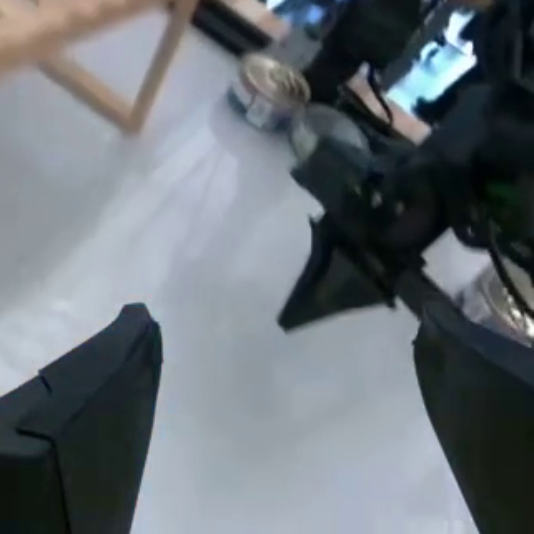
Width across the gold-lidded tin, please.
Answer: 7.9 centimeters
